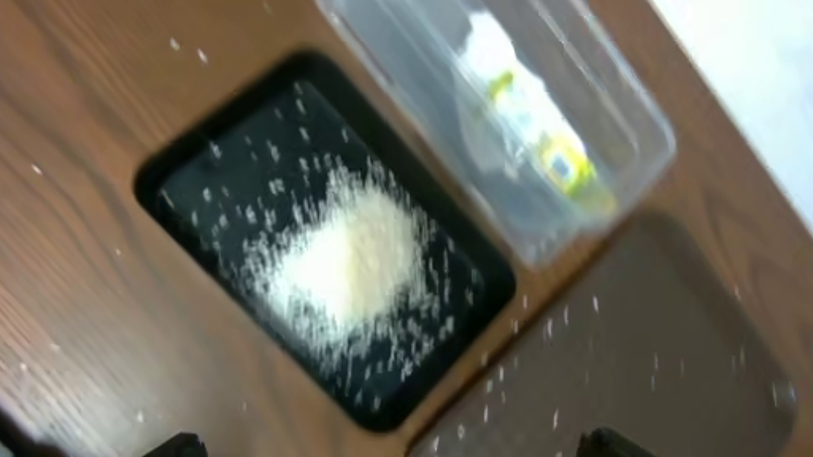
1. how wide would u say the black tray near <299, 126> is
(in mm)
196
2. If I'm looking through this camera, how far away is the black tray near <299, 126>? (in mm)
430
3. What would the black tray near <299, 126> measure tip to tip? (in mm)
285
